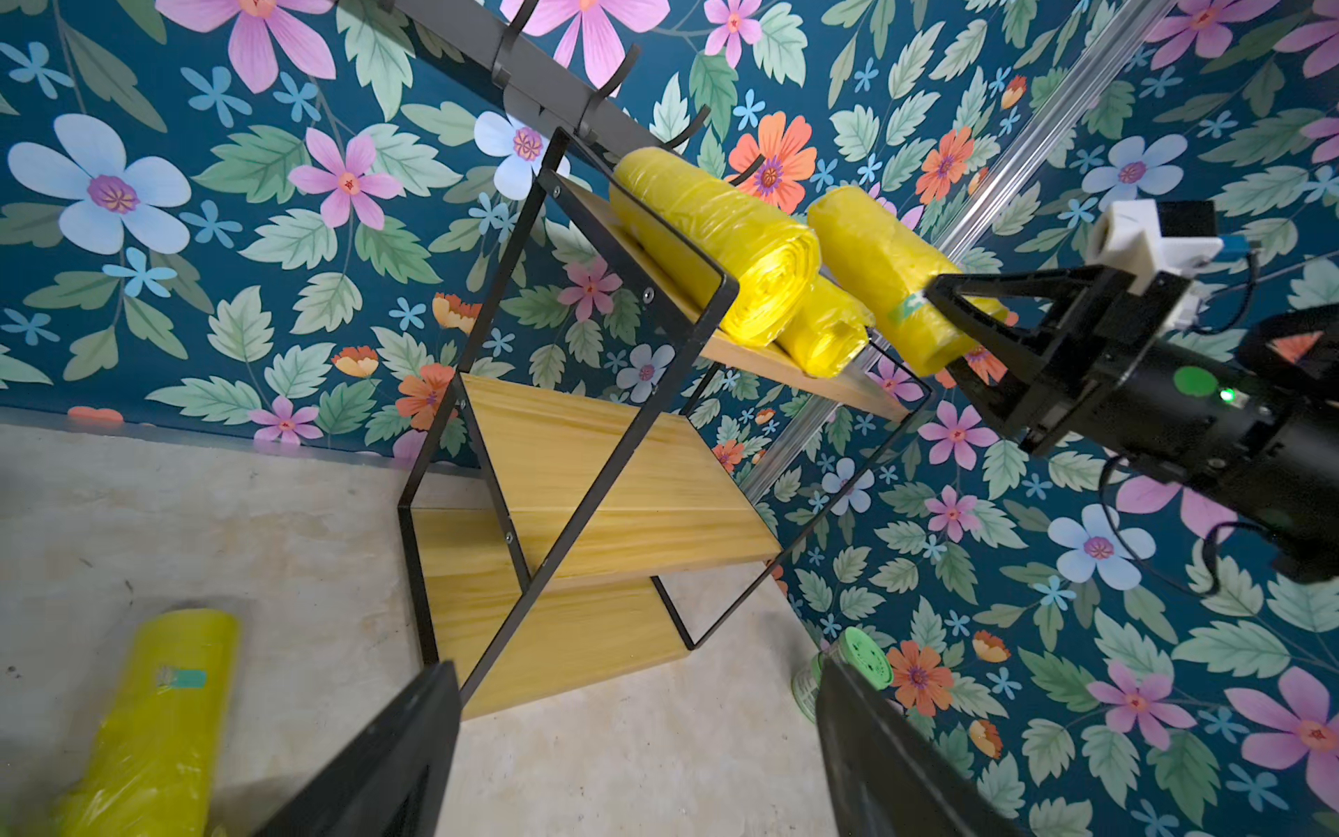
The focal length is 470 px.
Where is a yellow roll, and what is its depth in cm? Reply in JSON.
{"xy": [881, 259], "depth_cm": 27.6}
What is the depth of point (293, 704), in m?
0.323
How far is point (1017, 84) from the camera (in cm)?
59.4
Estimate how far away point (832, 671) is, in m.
0.091
